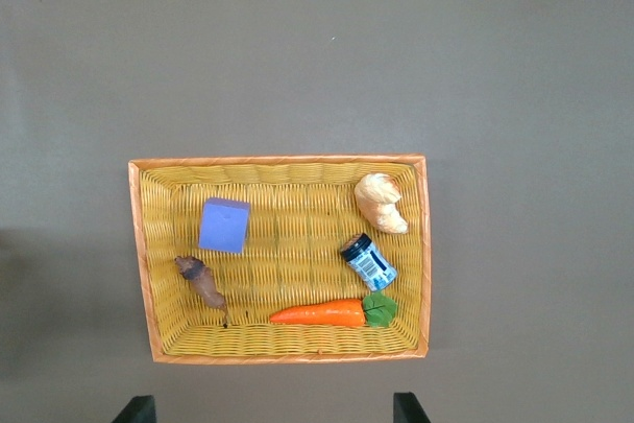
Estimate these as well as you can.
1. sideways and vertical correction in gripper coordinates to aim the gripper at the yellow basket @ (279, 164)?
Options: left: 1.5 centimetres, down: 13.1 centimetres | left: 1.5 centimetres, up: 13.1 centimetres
left: 1.5 centimetres, up: 13.1 centimetres
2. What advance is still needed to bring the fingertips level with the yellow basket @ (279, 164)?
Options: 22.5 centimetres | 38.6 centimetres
38.6 centimetres
